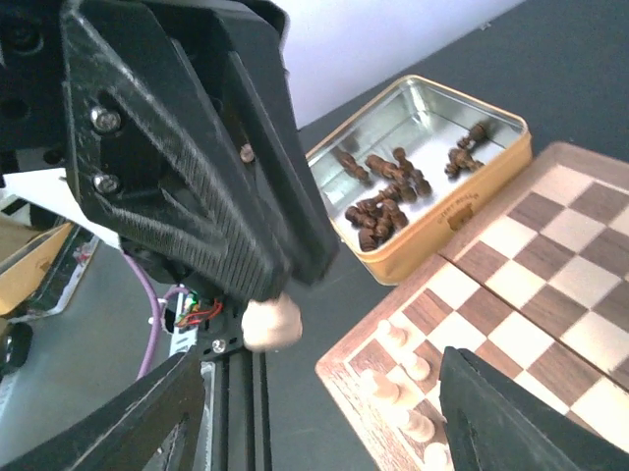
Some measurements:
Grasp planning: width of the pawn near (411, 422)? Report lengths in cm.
Roughly 1.5 cm.
